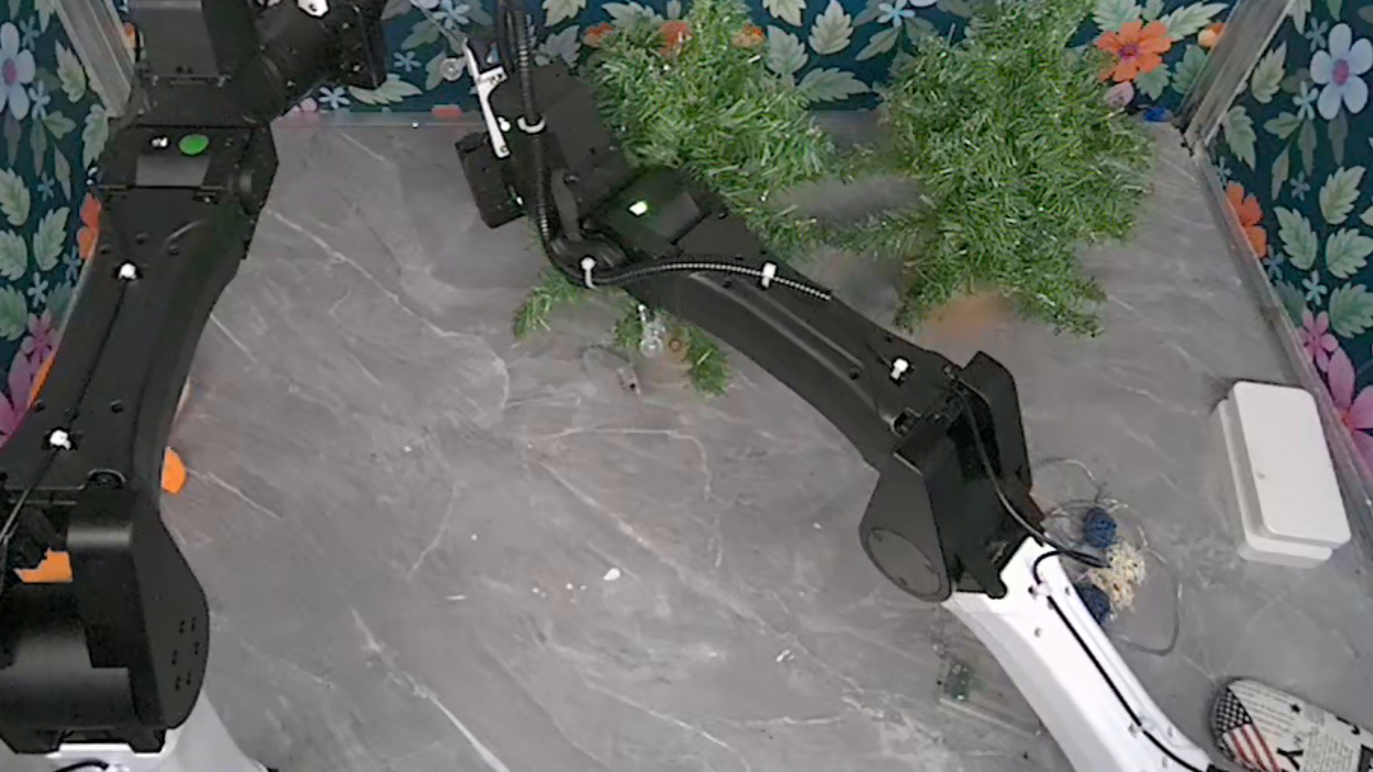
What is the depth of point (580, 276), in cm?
70.9
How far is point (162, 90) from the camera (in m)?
0.620
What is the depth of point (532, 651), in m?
0.872
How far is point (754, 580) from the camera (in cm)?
90.5
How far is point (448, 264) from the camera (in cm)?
110.9
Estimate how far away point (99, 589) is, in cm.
44.4
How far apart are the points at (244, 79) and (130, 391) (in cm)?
23.1
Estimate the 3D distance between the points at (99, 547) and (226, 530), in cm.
53.1
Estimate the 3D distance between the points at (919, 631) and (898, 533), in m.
0.308
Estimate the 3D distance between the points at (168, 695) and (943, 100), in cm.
70.2
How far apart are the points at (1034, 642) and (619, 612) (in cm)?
35.5
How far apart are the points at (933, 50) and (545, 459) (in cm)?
47.3
